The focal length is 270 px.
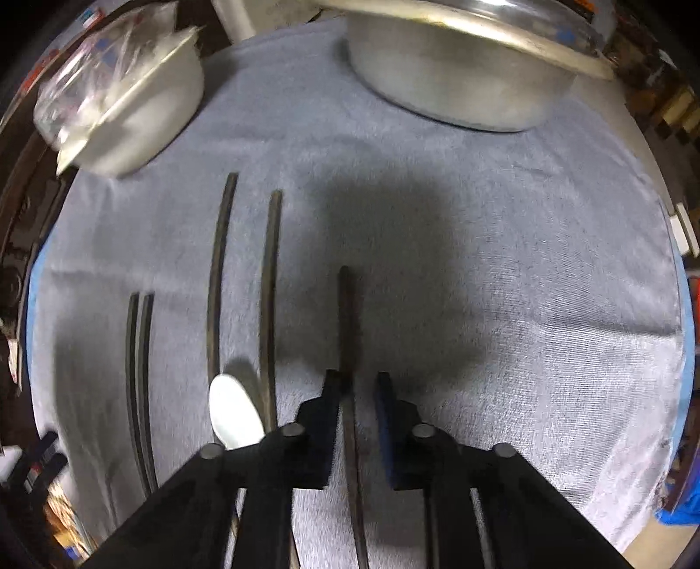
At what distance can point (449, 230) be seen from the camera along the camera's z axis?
141 mm

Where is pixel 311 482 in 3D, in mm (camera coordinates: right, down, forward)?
(-12, 47, 61)

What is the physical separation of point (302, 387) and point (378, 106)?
20.2cm

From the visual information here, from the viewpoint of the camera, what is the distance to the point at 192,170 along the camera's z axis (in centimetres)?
16.8

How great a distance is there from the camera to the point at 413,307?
137 millimetres

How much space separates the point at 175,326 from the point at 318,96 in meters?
0.208

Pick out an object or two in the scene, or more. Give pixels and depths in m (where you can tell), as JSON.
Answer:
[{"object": "single dark chopstick", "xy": [347, 315], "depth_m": 0.138}, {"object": "grey cloth", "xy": [503, 272], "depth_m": 0.135}, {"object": "metal pot", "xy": [460, 83]}, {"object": "white bowl", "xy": [140, 118]}, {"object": "white spoon", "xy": [234, 412], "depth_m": 0.119}]

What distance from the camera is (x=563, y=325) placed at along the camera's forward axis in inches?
4.97

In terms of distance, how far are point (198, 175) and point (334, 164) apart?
0.110 m

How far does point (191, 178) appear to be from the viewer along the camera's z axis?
166 millimetres

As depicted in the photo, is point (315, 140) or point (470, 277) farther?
point (315, 140)

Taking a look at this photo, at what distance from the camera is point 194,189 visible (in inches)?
6.43

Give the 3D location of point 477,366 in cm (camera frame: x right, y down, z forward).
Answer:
(6.4, 3.1, 12.8)

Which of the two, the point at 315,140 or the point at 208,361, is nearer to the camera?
the point at 208,361

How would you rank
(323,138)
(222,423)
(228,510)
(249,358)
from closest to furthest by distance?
(228,510) < (222,423) < (249,358) < (323,138)

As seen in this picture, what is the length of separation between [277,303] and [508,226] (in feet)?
0.471

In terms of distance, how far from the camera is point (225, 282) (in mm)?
148

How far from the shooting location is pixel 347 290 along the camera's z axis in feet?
0.460
